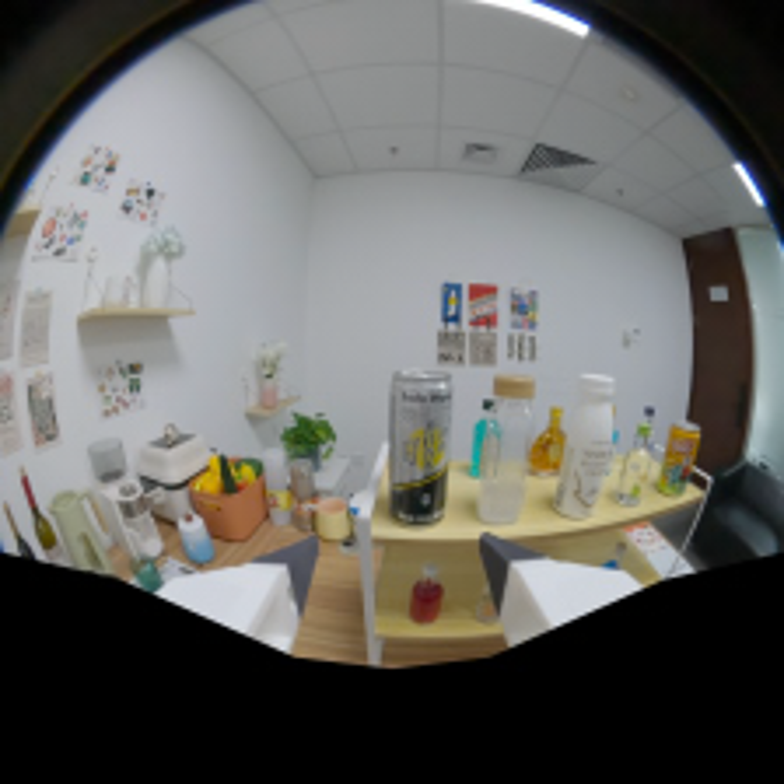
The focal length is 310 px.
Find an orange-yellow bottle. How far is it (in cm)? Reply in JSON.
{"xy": [551, 442], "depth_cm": 36.2}
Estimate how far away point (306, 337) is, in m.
2.103
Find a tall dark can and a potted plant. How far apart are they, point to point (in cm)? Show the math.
Tall dark can: pixel (421, 446), depth ≈ 25.1 cm
Potted plant: pixel (313, 439), depth ≈ 143.2 cm
Difference in the image plane ≈ 44.1 cm
Depth difference = 143.2 - 25.1 = 118.1 cm
Straight-line distance = √(difference in the image plane² + depth difference²) = √(44.1² + 118.1²) = 126.1 cm
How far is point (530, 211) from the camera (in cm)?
179.4
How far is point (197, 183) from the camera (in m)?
0.734
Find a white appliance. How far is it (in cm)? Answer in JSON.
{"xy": [166, 460], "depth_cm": 60.9}
